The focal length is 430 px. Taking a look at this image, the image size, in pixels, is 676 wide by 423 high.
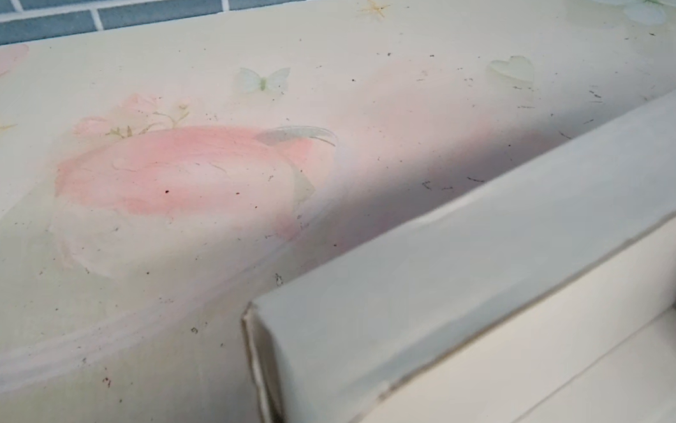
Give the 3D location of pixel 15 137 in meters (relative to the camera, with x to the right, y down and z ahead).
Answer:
(-0.230, -0.049, 0.280)

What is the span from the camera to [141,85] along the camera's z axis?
32.2 cm

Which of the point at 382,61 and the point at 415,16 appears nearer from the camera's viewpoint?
the point at 382,61

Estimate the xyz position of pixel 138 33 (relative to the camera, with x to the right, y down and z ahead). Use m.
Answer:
(-0.183, -0.150, 0.368)

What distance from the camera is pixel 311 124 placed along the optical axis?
30.3cm

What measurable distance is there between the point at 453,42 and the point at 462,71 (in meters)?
0.04

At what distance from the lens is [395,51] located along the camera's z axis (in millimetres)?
366

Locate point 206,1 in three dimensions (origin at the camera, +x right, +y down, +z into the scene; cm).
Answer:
(-13.6, -19.8, 42.0)

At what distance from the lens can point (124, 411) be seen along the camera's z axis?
7.01 inches

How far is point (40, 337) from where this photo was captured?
19.5 centimetres

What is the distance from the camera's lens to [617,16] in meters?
0.42

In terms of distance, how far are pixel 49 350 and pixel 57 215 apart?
83 millimetres

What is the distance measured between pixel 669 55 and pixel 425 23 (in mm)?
193

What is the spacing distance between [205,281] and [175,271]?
1.8 centimetres

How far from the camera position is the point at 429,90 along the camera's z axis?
13.15 inches

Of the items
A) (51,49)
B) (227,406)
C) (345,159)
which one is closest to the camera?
(227,406)

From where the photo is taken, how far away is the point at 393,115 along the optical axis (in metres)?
0.31

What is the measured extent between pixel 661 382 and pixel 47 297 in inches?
11.51

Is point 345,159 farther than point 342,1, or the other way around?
point 342,1

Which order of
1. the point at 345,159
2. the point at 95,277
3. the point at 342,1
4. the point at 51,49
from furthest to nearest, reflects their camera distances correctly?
the point at 342,1
the point at 51,49
the point at 345,159
the point at 95,277

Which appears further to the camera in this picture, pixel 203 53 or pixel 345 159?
pixel 203 53

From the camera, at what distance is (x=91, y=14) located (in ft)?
1.28

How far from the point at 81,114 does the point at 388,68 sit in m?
0.24
